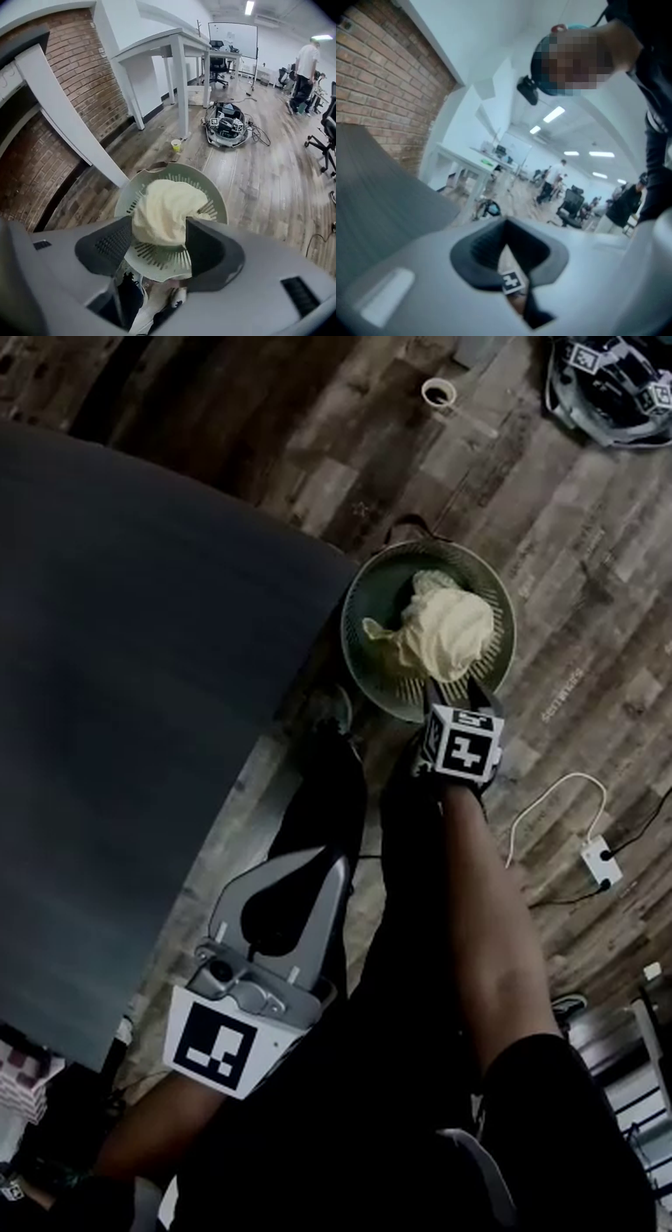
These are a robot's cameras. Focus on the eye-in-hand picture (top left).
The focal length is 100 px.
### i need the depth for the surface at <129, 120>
The depth is 107.6 centimetres.

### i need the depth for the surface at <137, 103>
The depth is 86.5 centimetres.

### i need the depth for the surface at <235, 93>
The depth is 147.6 centimetres.

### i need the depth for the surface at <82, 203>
The depth is 60.1 centimetres.

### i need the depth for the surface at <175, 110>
The depth is 118.1 centimetres.

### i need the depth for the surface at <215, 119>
The depth is 71.0 centimetres.

